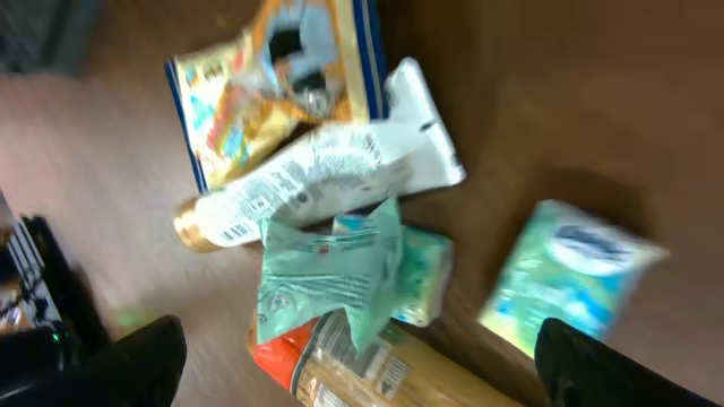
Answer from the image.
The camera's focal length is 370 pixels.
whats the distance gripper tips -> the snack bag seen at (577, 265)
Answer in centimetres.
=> About 12.2 cm from the snack bag seen at (577, 265).
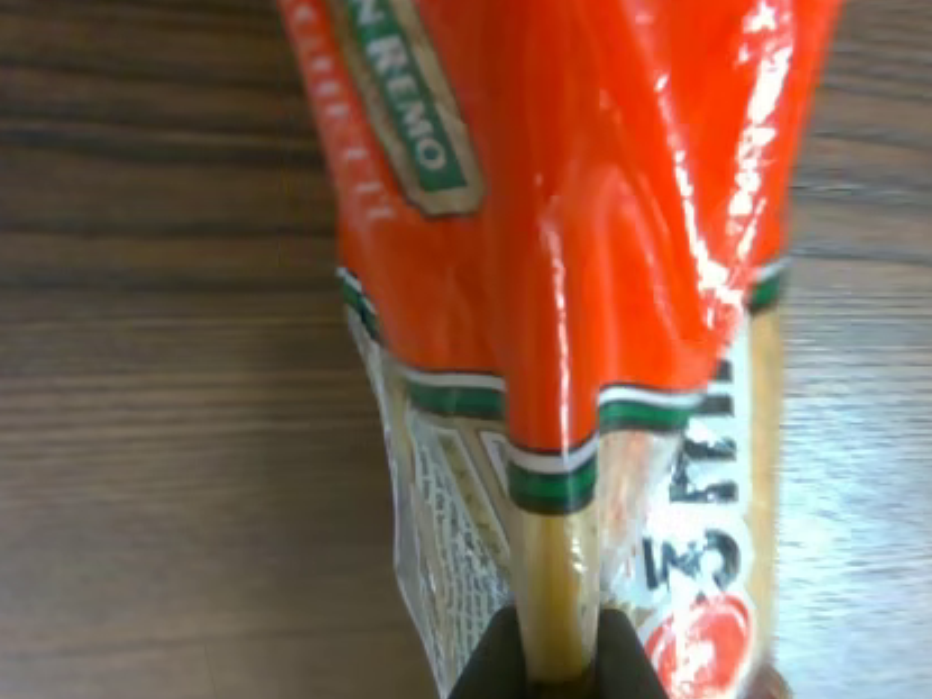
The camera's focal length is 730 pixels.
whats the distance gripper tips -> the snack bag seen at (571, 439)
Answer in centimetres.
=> About 3.4 cm from the snack bag seen at (571, 439).
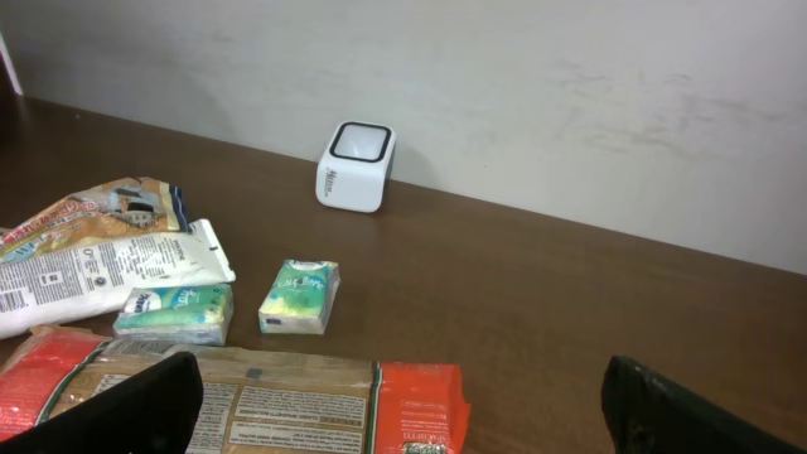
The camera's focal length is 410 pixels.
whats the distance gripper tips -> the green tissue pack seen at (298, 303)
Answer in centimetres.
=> About 25.3 cm from the green tissue pack seen at (298, 303).
